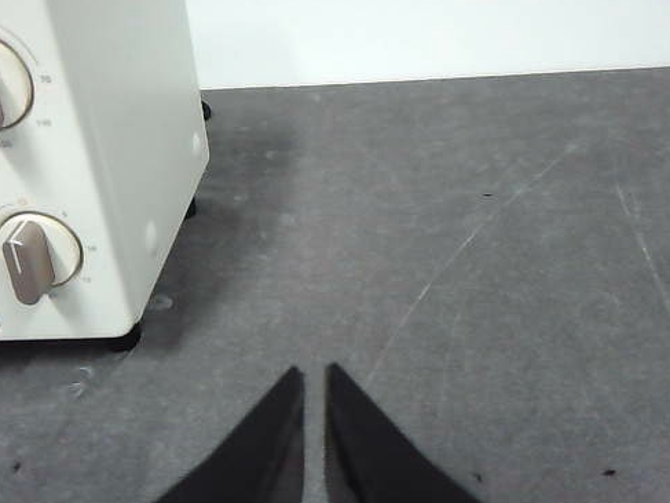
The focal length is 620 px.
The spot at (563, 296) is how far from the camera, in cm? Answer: Its depth is about 35.8 centimetres.
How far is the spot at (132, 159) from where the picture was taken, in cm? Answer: 29.5 centimetres or so.
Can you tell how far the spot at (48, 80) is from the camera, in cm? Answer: The depth is 22.8 centimetres.
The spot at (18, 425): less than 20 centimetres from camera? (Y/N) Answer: N.
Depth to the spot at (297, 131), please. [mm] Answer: Its depth is about 589 millimetres.
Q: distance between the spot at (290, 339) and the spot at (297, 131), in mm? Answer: Around 303 millimetres.
